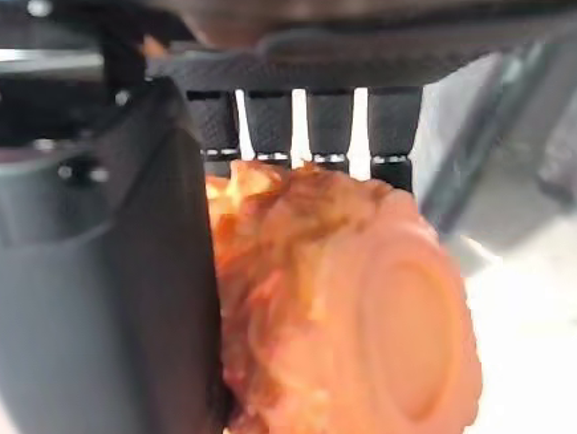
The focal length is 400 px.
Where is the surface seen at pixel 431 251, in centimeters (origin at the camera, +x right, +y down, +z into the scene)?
(3.7, 0.9, 10.3)

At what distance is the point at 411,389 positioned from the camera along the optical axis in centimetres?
9.2

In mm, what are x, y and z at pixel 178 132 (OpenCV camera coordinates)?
(-16, -12, 58)

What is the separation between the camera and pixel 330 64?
0.270ft

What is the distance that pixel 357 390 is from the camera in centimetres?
8.1

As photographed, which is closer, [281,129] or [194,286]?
[194,286]

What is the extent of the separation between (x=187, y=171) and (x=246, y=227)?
0.110 ft

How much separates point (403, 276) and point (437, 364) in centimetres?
2.4

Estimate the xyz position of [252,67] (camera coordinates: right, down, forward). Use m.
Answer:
(-0.007, -0.031, 0.081)

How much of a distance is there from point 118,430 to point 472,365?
0.09 m

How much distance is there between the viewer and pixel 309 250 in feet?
0.27

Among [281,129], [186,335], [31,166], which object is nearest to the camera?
[31,166]

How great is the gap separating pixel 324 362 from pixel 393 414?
2.3 cm

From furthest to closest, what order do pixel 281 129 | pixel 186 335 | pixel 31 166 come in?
pixel 281 129 > pixel 186 335 > pixel 31 166

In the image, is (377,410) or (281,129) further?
(281,129)

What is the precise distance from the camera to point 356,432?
0.264ft

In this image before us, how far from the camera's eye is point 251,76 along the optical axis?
86 mm

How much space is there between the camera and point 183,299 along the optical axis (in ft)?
0.21

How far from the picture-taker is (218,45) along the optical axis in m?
0.05

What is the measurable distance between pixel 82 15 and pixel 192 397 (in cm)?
6.0

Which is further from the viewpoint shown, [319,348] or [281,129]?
[281,129]

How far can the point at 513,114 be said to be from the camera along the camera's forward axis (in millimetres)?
242

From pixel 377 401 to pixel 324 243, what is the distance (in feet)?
0.11
